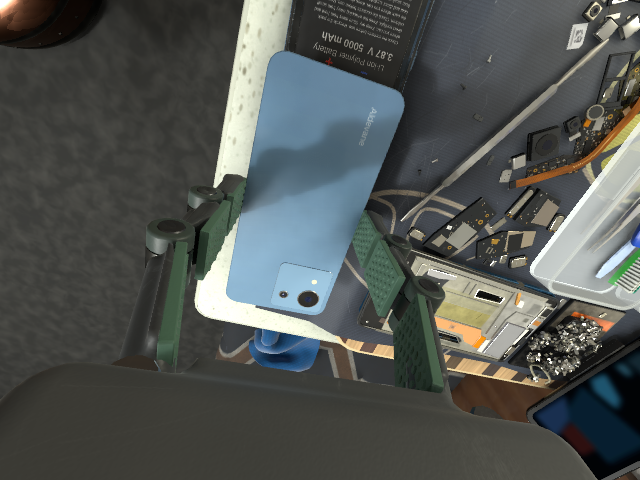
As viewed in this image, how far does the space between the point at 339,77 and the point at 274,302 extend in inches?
6.09

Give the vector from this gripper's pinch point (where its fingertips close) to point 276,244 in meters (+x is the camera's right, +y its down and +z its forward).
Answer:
(-0.019, 0.013, 0.024)

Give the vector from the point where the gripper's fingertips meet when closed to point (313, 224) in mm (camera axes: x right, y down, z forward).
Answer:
(6, -1, 18)

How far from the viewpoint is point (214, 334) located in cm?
127.9

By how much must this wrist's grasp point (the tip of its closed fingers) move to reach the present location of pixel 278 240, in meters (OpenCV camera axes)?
(-0.018, 0.010, 0.022)

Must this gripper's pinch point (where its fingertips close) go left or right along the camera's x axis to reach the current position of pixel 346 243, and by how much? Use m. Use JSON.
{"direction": "right", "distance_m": 0.028}

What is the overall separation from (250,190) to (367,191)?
7.2cm

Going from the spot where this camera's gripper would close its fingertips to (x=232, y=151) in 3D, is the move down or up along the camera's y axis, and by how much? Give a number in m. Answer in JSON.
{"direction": "up", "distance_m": 0.052}

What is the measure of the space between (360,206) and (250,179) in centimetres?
7.0

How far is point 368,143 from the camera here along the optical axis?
166 millimetres

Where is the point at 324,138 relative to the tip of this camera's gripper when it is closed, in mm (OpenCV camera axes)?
(13, -48, -7)

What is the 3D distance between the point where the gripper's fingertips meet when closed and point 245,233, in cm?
4.3

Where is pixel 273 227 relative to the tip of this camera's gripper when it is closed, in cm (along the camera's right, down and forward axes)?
(-2.0, 0.1, 1.7)

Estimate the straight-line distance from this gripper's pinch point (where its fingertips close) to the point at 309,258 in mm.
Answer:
38

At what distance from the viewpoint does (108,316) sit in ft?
3.933

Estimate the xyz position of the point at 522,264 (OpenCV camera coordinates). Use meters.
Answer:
(0.170, 0.021, 0.241)

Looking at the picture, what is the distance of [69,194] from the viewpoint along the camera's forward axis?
3.108 feet

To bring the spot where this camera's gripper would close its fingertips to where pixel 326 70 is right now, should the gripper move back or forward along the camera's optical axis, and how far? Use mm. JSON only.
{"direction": "back", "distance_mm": 23}

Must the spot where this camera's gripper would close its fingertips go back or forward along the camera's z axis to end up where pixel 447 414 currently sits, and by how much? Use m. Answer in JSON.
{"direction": "back", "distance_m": 0.119}

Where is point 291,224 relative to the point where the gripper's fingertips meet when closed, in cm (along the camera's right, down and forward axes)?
(-0.8, -0.1, 1.7)
